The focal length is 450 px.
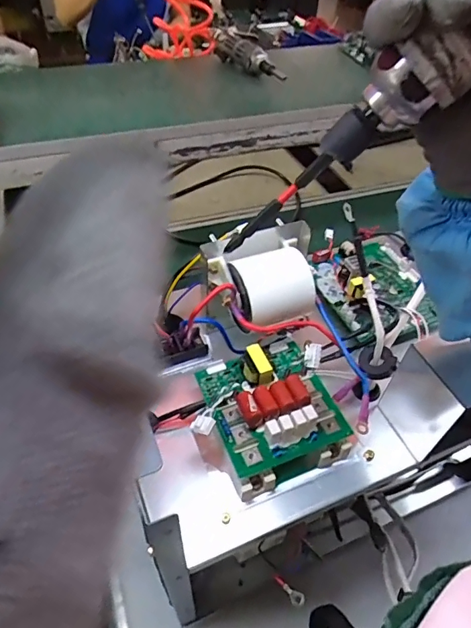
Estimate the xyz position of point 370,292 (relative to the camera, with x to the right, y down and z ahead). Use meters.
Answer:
(0.137, -0.022, 0.453)

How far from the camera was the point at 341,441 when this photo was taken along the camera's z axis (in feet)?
1.389

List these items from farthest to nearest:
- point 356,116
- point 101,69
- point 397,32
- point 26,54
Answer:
point 26,54 → point 101,69 → point 356,116 → point 397,32

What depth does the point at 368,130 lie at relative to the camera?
227 millimetres

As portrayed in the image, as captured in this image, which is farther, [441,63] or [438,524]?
[438,524]

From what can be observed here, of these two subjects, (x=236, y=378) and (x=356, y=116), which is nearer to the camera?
(x=356, y=116)

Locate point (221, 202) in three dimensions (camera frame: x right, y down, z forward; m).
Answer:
(-0.037, -0.299, 1.191)

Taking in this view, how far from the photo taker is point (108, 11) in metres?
1.272

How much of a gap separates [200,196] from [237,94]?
432mm

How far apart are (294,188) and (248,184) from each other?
1035 mm

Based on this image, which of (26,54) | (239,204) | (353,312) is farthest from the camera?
(26,54)

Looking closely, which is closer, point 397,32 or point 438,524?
point 397,32

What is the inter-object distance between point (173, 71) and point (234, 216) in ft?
1.340

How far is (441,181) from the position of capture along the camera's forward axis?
0.255 meters

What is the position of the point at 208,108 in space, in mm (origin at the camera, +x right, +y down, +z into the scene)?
(-42, -321, 696)

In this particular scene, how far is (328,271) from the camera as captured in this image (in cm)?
57.4

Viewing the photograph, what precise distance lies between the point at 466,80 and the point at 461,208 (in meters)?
0.080

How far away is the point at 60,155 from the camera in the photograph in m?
0.608

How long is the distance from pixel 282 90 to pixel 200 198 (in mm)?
441

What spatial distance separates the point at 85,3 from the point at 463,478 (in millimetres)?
1426

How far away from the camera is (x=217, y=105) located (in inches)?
27.54

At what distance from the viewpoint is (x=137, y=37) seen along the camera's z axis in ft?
4.310

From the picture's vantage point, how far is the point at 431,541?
660 millimetres
